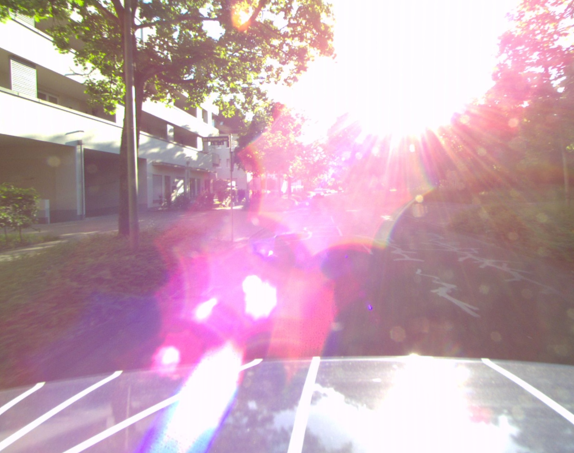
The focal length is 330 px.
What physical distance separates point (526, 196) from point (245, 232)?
21.0 meters

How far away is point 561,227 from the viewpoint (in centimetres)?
665

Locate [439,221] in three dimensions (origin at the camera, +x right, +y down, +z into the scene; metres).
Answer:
(6.99, -0.21, 14.47)

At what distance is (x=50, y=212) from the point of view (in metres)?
17.1

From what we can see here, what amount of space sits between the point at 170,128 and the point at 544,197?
92.6 ft

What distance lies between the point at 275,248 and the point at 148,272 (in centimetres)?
445

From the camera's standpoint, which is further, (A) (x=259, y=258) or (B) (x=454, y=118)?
(B) (x=454, y=118)

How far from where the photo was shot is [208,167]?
3479cm

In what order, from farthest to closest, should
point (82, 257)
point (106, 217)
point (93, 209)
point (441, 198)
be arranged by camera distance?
point (441, 198) > point (93, 209) > point (106, 217) > point (82, 257)

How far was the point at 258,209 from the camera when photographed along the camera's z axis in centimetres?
2280

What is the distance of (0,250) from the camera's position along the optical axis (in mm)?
9367

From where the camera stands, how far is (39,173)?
56.0ft

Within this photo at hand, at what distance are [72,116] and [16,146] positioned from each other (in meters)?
2.65

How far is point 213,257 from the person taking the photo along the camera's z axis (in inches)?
314

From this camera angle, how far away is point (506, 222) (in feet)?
27.5

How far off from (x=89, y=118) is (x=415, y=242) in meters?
16.9

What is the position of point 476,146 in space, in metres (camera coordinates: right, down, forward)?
(16.27, -6.77, 26.24)

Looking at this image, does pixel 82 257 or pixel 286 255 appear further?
pixel 286 255

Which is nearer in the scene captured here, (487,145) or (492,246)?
(492,246)

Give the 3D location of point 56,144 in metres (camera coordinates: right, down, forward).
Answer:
(-10.22, -3.74, 15.55)

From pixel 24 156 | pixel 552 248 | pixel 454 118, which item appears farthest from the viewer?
pixel 454 118

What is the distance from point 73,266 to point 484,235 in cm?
1034

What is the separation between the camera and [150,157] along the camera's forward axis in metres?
23.3
